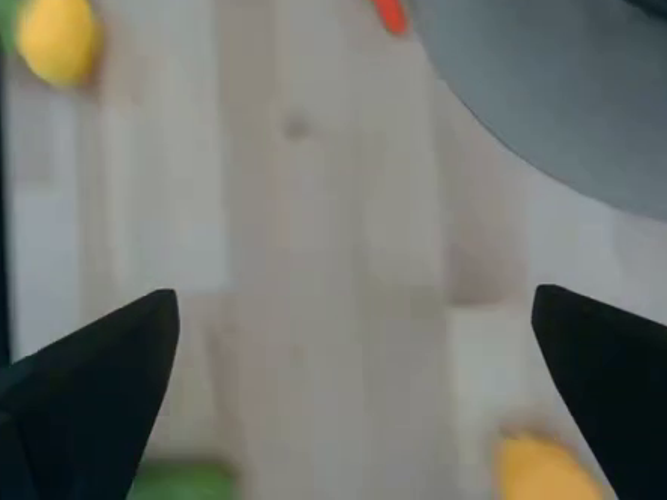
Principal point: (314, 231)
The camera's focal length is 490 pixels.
> With x right, y down, z forward as the camera axes, give the position of the yellow lemon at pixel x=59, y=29 relative to the gripper's fingertips in metres.
-0.183, -0.152, 0.216
> vector from the fingertips to the orange carrot, camera axes (x right, y down, z forward), in metres?
0.039, -0.150, 0.194
